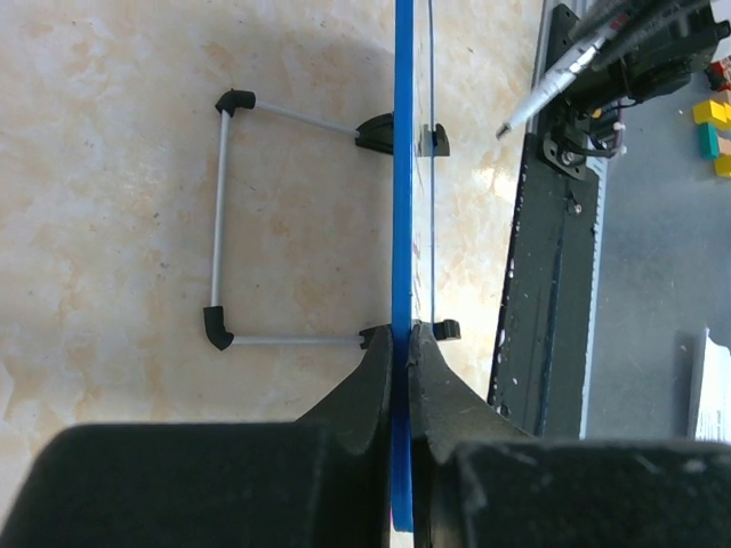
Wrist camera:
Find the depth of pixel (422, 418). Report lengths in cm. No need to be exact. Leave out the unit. 8
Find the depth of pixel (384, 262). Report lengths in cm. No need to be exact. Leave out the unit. 36
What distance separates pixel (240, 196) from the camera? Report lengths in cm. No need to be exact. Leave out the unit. 31
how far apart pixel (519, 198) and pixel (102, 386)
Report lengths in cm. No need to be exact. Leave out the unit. 36
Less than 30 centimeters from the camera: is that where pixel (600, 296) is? No.
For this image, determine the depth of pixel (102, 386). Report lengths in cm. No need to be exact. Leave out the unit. 26
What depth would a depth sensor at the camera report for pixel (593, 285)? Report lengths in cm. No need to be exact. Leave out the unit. 50
